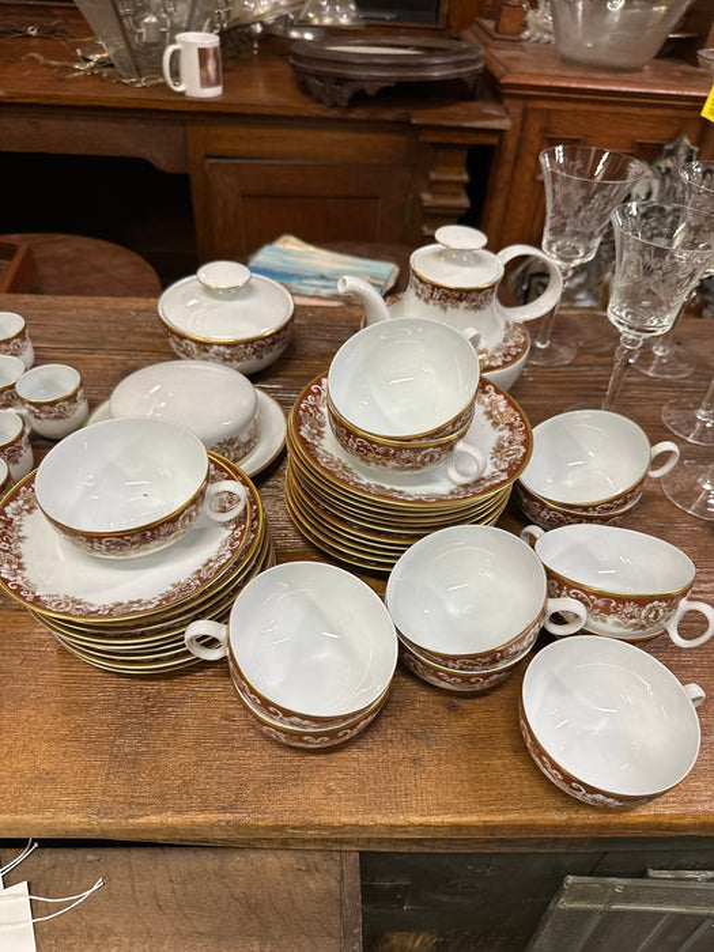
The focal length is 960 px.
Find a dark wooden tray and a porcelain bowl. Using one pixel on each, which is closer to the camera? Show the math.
Dark wooden tray: at (380, 64), depth ≈ 132.3 cm
Porcelain bowl: at (129, 487), depth ≈ 68.0 cm
Compare the depths: 68.0 < 132.3
Closer to the camera: porcelain bowl
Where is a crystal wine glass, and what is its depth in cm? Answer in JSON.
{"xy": [577, 219], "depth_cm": 85.1}
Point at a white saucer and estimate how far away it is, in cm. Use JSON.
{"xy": [265, 433], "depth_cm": 77.3}
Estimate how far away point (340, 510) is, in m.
0.673
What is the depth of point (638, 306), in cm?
76.1
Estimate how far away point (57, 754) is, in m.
0.587
